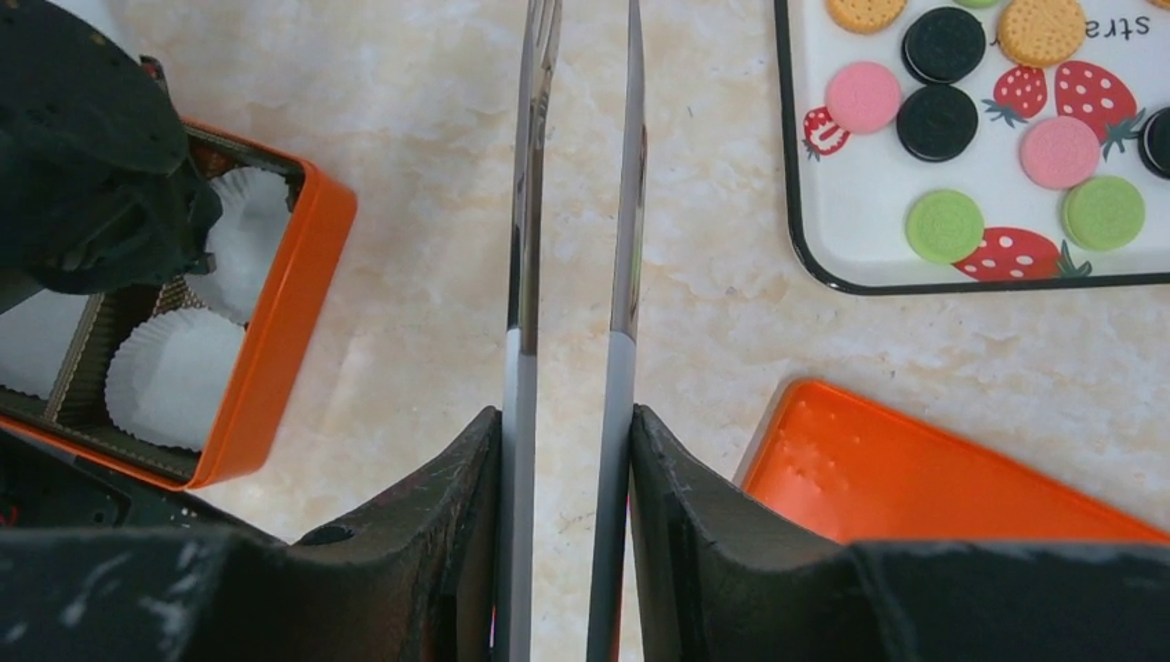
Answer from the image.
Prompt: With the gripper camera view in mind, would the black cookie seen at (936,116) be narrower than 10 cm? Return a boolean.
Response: True

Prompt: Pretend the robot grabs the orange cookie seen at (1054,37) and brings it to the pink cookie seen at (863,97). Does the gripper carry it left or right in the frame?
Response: left

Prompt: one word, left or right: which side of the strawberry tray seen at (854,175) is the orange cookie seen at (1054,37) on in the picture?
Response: right

